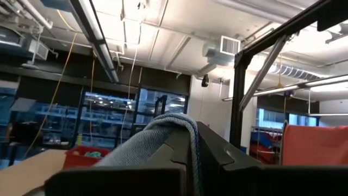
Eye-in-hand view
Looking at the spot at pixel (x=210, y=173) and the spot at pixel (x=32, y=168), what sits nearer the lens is the spot at pixel (x=210, y=173).
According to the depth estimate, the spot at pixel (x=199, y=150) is 0.09 m from the camera.
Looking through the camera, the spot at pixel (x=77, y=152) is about 2.14 m away.
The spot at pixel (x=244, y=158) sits 0.06 m from the camera.
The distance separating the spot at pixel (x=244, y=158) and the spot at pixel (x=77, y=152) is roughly 2.50 m.
